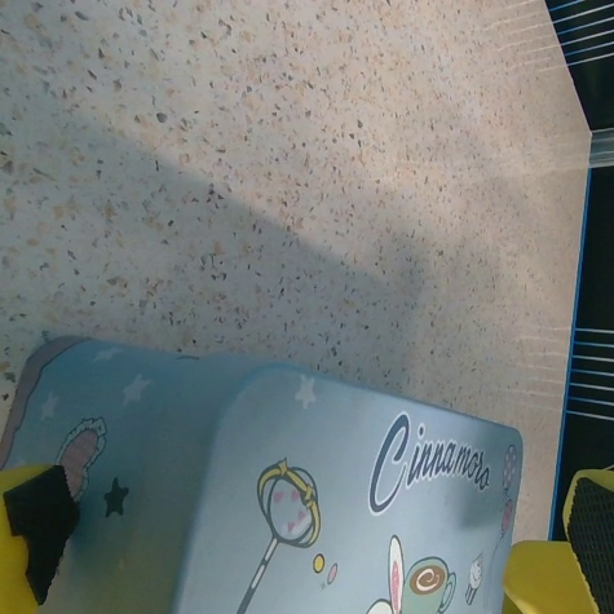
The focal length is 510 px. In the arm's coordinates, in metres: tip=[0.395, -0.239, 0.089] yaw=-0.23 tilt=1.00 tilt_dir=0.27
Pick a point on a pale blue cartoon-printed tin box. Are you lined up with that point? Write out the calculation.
Pale blue cartoon-printed tin box: at (251, 490)
Where the gripper would land if lowered straight down: (308, 492)
Gap right in the image ≈ -0.015 m
Gap up in the image ≈ 0.006 m
Image right, in the arm's axes = (cos(yaw), sin(yaw)) = (cos(-0.23), sin(-0.23)) = (0.974, -0.228)
Image up, in the arm's axes = (-sin(yaw), cos(yaw)) = (0.228, 0.974)
Move = gap right × image right + gap up × image up = -0.015 × (0.974, -0.228) + 0.006 × (0.228, 0.974) = (-0.013, 0.009) m
Target = tip + move = (0.395, -0.239) + (-0.013, 0.009) = (0.382, -0.230) m
Distance to move = √((-0.013)² + 0.009²) = 0.016 m
Lined up (within 0.02 m)? 0.016 < 0.02, so yes
